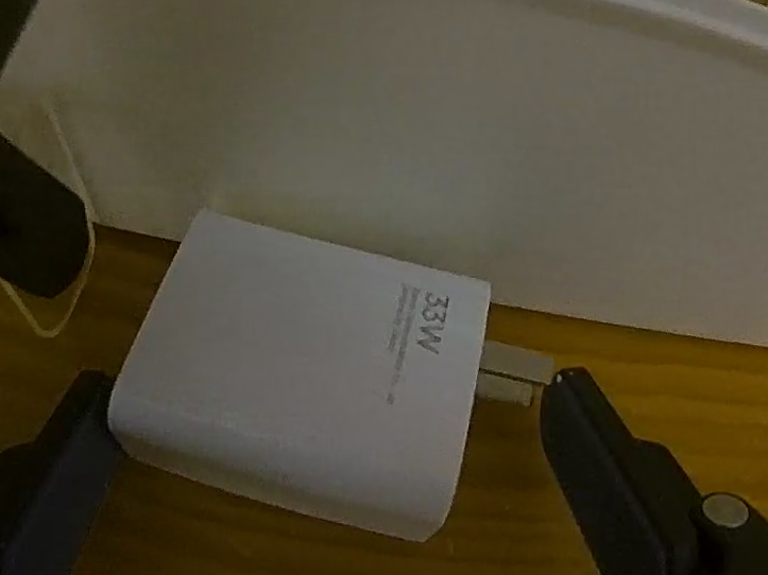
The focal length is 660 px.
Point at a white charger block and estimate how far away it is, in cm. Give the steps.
Location: (293, 372)
Endpoints: (139, 333), (469, 416)
Apparent size = sqrt((469 - 139)^2 + (416 - 333)^2) = 340 px
Physical size: about 5.4 cm
Depth = focal length * physical size / apparent size = 660 * 5.4 / 340 = 10.5 cm
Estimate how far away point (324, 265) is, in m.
0.111
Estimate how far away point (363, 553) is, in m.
0.105
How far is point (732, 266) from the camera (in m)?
0.108
